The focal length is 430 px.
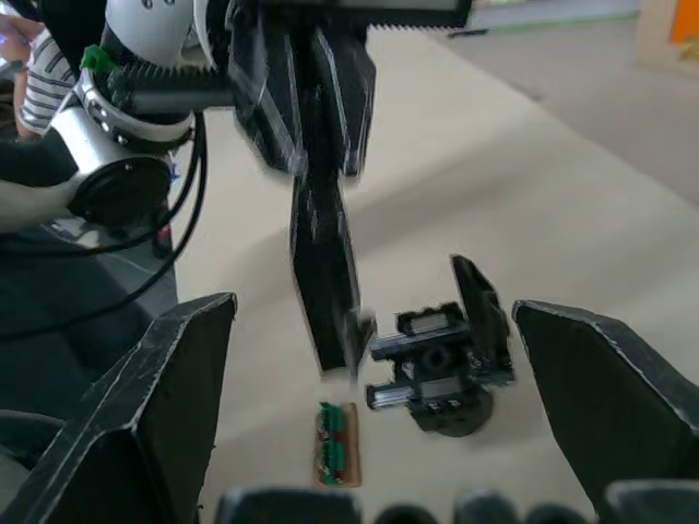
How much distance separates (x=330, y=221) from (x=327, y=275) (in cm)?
1.4

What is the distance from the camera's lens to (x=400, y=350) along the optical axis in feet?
0.754

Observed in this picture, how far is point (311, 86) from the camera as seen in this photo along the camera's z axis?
0.111 meters

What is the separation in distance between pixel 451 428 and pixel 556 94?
0.335 m

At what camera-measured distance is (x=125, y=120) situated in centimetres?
25.0

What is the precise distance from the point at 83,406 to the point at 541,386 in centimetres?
8.8

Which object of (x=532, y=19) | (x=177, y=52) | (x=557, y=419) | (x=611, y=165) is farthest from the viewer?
(x=532, y=19)

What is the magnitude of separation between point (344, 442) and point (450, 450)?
0.213 feet

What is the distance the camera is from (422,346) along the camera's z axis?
22.8 centimetres

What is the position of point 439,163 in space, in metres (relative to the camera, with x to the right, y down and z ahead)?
(0.081, -0.095, 0.402)

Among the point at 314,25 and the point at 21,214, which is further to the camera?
the point at 21,214

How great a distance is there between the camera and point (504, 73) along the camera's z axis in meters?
0.453

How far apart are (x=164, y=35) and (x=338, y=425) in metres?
0.241

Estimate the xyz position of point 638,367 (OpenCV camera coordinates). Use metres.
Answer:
(0.044, 0.016, 0.066)

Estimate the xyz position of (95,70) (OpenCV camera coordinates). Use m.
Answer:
(-0.143, -0.108, 0.233)

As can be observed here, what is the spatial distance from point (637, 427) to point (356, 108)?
0.086 meters

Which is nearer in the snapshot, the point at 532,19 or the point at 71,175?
the point at 71,175

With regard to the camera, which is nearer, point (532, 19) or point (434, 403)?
point (434, 403)

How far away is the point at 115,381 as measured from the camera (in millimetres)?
63

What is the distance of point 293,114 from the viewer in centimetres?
9.8

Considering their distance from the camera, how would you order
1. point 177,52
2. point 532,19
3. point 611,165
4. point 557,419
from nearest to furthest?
point 557,419, point 177,52, point 611,165, point 532,19

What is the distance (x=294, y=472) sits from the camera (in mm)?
278

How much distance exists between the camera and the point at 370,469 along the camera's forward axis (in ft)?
0.864
